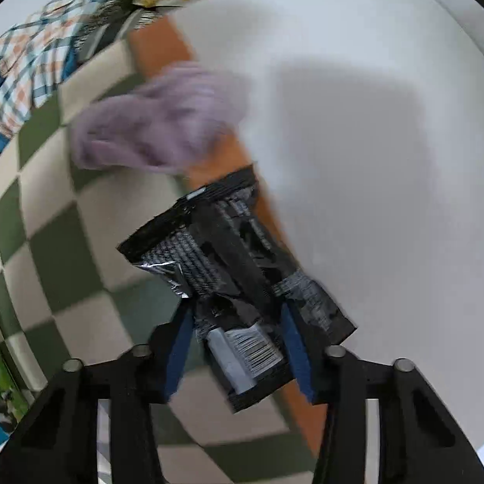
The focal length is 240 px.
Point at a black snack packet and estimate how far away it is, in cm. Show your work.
Location: (214, 252)
Edge pixels: (178, 199), (284, 345)
Size in the image = √((284 − 178)² + (345 − 199)²) = 180 px
Physical size ≈ 8.2 cm
Distance = focal length × physical size / size in the image = 240 × 8.2 / 180 = 10.9 cm
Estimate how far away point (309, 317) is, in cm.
10.5
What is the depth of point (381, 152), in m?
0.116
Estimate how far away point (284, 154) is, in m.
0.123
